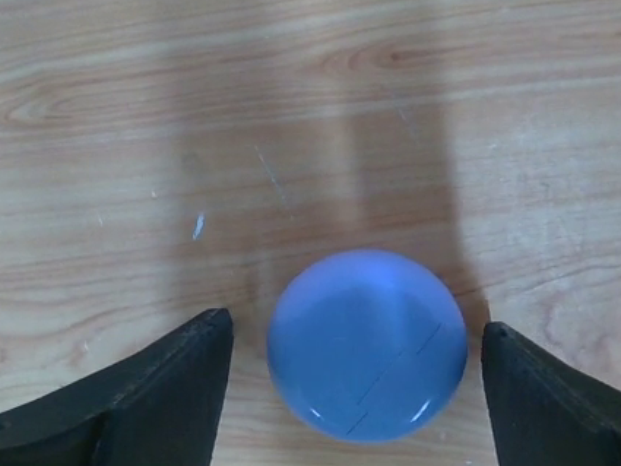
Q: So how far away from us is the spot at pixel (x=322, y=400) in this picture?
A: Measured from the camera, the spot at pixel (x=322, y=400) is 135 mm away.
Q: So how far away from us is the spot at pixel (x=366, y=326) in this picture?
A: Measured from the camera, the spot at pixel (x=366, y=326) is 129 mm away.
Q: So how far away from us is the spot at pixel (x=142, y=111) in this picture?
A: Measured from the camera, the spot at pixel (x=142, y=111) is 142 mm away.
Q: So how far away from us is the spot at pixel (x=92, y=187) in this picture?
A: Measured from the camera, the spot at pixel (x=92, y=187) is 148 mm away.
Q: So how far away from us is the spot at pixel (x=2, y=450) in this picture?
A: Measured from the camera, the spot at pixel (x=2, y=450) is 61 mm away.
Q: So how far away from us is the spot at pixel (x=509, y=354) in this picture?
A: Measured from the camera, the spot at pixel (x=509, y=354) is 115 mm away.
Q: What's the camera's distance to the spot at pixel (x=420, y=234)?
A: The estimated depth of the spot at pixel (x=420, y=234) from the camera is 144 mm.
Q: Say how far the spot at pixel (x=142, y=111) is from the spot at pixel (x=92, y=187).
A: The Euclidean distance from the spot at pixel (x=142, y=111) to the spot at pixel (x=92, y=187) measures 23 mm.
